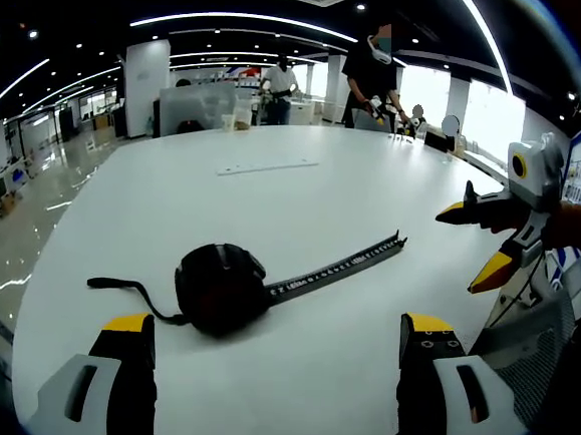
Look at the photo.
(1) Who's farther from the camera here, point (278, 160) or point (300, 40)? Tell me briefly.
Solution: Point (300, 40) sits farther back.
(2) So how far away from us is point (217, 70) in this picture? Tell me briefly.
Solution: The depth is 4.92 metres.
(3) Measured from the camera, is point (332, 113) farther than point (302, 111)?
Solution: Yes.
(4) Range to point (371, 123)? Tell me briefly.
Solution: It's about 1.41 metres away.
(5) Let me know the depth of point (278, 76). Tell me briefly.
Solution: 2.43 metres from the camera.
